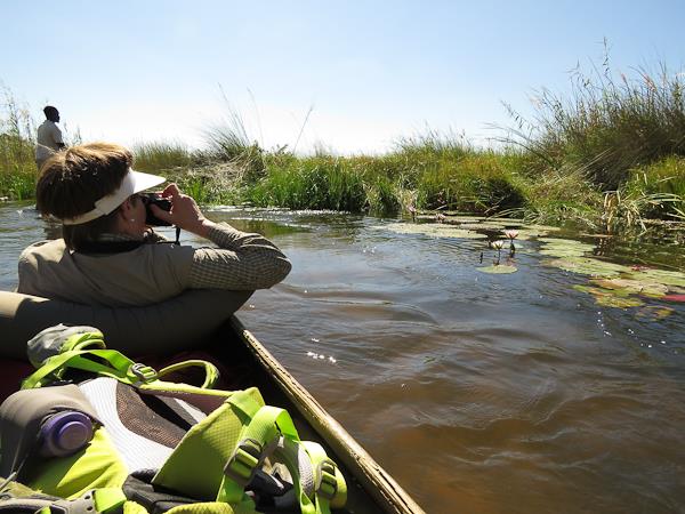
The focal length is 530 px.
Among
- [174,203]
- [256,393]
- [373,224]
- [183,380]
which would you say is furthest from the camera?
[373,224]

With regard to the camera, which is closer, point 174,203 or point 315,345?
point 174,203

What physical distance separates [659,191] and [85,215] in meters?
5.84

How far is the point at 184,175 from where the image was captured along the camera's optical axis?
11.9 metres

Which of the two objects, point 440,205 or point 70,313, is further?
point 440,205

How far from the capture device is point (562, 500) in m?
1.47

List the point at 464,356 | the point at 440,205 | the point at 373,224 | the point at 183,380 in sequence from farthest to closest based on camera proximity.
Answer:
1. the point at 440,205
2. the point at 373,224
3. the point at 464,356
4. the point at 183,380

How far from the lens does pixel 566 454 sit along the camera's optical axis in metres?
1.70

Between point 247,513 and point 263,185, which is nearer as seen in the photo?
point 247,513

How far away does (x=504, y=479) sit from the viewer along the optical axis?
156 cm

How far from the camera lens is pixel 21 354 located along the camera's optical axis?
5.67ft

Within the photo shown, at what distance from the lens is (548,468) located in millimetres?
1614

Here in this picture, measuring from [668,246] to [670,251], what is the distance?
0.34 metres

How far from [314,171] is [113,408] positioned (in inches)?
323

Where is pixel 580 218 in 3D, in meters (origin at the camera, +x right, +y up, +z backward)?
(2.82, 0.45, -6.34)

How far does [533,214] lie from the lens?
6895mm

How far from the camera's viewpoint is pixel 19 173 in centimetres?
1194

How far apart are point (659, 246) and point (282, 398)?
455cm

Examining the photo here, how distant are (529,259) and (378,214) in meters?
4.06

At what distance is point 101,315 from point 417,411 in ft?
3.74

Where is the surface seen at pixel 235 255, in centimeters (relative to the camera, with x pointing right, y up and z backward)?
(-38, 1, -192)

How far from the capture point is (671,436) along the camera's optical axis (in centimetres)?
177

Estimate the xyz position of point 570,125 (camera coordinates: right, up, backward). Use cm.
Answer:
(366, 212, -858)
